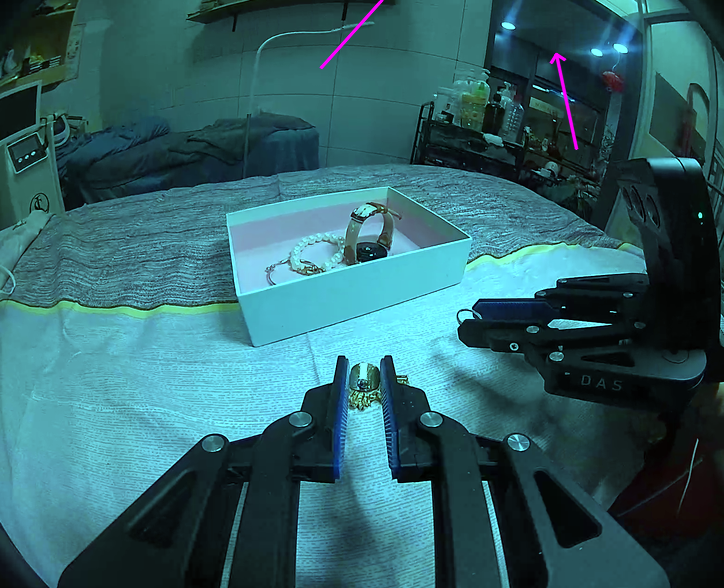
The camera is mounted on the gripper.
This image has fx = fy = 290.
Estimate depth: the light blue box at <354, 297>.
roughly 8.3 in
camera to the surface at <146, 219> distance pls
roughly 13.7 in
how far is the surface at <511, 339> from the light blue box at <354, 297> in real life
roughly 4.6 in
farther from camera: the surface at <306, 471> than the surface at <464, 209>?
nope
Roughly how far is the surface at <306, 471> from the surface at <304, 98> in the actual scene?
roughly 64.6 in
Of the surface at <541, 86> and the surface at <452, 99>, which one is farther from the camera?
the surface at <541, 86>
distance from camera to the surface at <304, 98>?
roughly 49.4 in
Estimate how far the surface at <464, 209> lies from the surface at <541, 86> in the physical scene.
roughly 190.4 in
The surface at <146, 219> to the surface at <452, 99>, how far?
roughly 38.2 in
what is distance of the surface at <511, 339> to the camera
roughly 5.4 in
